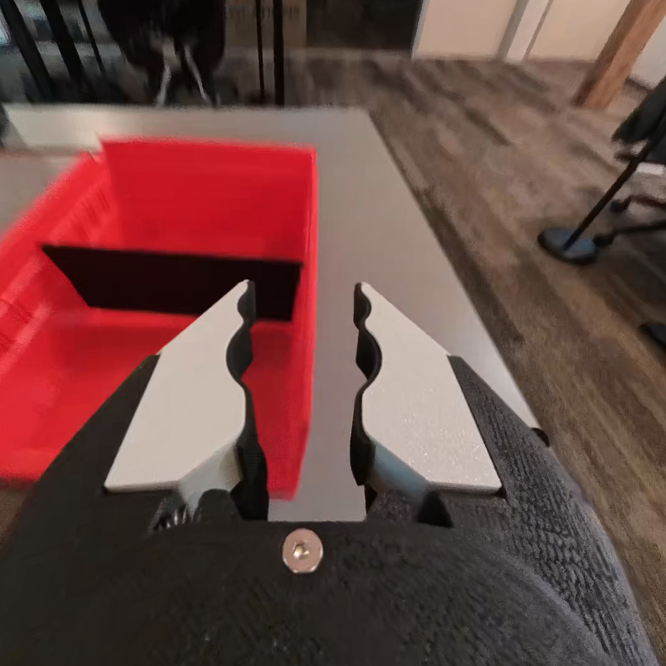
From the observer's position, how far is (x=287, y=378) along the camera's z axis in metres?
0.28

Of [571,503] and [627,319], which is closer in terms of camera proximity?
[571,503]

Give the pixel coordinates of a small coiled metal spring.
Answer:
(175, 519)

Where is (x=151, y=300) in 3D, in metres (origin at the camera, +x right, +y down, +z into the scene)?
(-0.162, -0.030, 0.286)

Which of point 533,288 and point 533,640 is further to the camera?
point 533,288

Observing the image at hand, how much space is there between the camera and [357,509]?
0.772ft

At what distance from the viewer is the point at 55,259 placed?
0.24m

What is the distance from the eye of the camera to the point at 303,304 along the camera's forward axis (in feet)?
0.79

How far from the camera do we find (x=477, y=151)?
7.122 feet

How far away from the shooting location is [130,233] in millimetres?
341

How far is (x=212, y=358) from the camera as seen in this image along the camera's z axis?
0.297ft

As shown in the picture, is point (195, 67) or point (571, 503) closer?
point (571, 503)

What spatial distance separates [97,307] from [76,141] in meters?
0.39

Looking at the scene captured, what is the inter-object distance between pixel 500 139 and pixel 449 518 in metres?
2.83

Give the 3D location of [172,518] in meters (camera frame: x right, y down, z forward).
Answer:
(-0.029, 0.033, 0.061)

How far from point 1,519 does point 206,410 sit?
0.24 meters

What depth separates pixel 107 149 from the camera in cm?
29.4

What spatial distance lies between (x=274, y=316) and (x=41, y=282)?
18.1 cm
